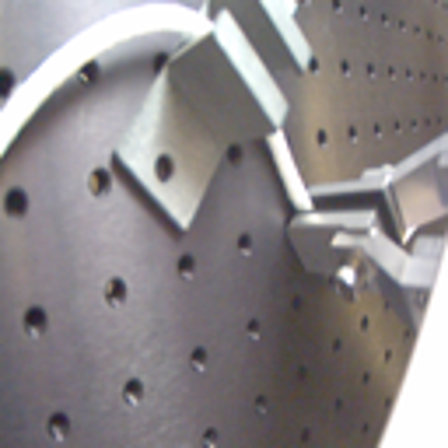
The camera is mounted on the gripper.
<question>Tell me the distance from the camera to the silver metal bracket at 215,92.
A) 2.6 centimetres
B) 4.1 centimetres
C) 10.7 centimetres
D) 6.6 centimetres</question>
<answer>C) 10.7 centimetres</answer>
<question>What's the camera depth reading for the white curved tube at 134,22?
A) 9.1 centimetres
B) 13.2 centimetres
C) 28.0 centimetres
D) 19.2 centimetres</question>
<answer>A) 9.1 centimetres</answer>
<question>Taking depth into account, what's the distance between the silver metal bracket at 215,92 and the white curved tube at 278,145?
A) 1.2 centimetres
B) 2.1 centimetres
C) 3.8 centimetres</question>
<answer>C) 3.8 centimetres</answer>
